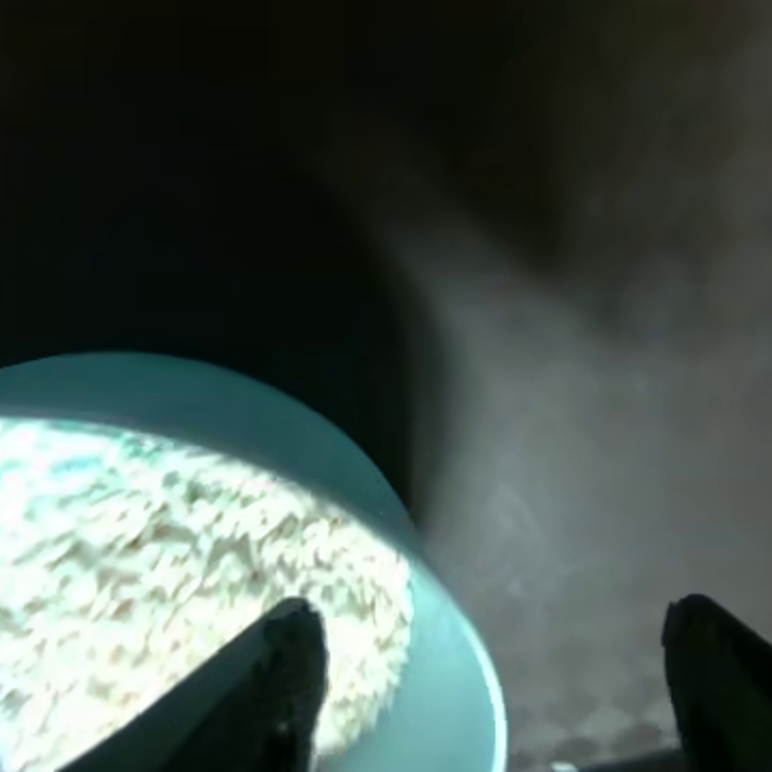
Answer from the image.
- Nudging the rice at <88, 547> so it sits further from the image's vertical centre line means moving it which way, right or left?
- left
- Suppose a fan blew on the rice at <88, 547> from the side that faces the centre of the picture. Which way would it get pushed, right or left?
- left
